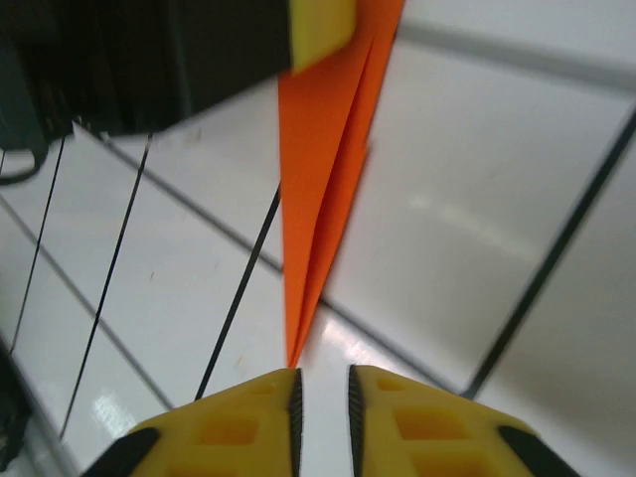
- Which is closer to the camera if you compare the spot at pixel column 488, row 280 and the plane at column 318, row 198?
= spot at pixel column 488, row 280
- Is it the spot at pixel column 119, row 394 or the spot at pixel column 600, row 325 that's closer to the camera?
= spot at pixel column 600, row 325
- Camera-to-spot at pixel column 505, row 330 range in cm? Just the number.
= 11.7
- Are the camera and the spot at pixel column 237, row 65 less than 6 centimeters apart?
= no
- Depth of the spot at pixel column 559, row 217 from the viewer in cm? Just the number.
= 10.9
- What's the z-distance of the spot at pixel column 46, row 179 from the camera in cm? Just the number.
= 29.1
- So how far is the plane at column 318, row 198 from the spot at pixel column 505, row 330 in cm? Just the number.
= 7.9
